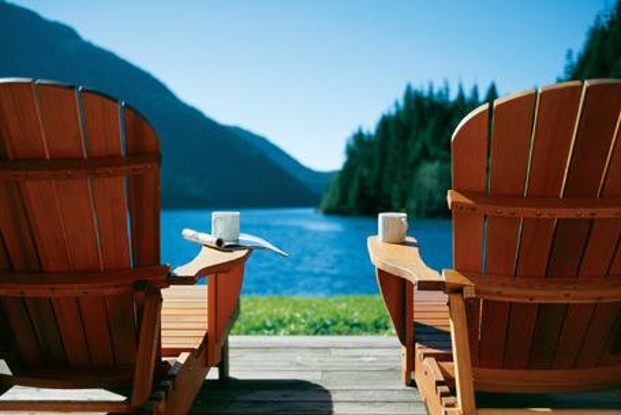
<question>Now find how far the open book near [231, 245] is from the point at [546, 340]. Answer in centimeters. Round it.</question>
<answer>~93 centimeters</answer>
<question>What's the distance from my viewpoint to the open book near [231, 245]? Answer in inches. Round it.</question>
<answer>~69 inches</answer>
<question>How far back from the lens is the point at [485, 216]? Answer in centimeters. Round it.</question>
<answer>~139 centimeters</answer>
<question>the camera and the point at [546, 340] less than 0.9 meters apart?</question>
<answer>no</answer>
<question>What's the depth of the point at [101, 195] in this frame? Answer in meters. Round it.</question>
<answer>~1.40 meters</answer>
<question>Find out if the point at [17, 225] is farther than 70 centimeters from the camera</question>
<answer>yes</answer>
